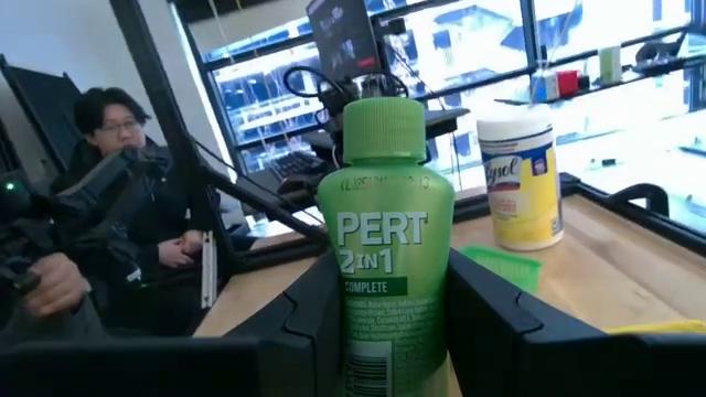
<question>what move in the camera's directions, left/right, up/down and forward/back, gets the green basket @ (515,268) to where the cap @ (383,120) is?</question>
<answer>188 millimeters to the left, 106 millimeters up and 357 millimeters back.</answer>
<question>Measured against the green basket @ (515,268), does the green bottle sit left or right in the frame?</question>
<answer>Left.</answer>
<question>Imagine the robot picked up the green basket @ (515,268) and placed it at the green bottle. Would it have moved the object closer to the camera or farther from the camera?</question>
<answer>Closer.</answer>
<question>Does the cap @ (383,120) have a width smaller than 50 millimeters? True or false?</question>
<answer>True.</answer>
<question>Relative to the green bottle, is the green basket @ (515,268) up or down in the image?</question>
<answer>Down.</answer>
